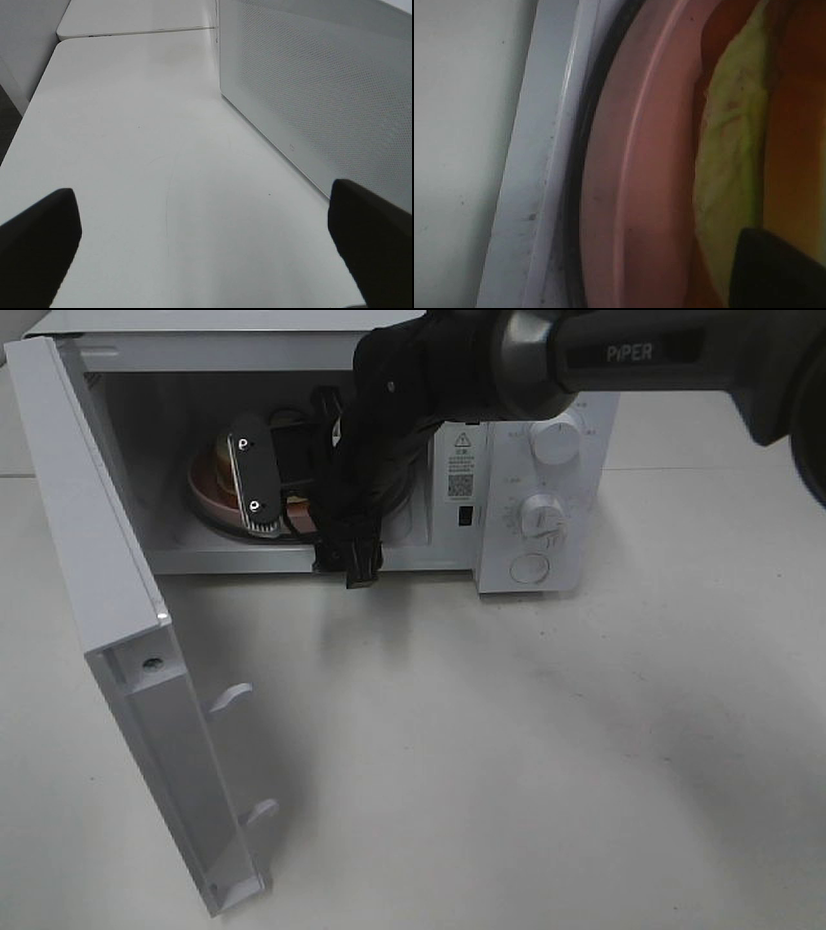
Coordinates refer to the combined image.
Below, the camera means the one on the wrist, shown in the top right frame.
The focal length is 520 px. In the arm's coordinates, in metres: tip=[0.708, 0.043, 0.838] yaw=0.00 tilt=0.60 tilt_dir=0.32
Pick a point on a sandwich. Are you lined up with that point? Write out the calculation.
Sandwich: at (813, 111)
Where the gripper would land, going straight down: (422, 176)
Error right in the image ≈ 0.090 m
Error up in the image ≈ 0.031 m
Image right, in the arm's axes = (cos(yaw), sin(yaw)) = (cos(0.00), sin(0.00)) = (1.000, 0.000)
Image up, in the arm's axes = (-sin(yaw), cos(yaw)) = (0.000, 1.000)
Move = error right × image right + error up × image up = 0.090 × (1.000, 0.000) + 0.031 × (0.000, 1.000) = (0.090, 0.031) m
Target = tip + move = (0.708, 0.043) + (0.090, 0.031) = (0.798, 0.074) m
Length of the move = √(0.090² + 0.031²) = 0.095 m
Lined up (within 0.02 m)? 0.095 ≥ 0.02, so no
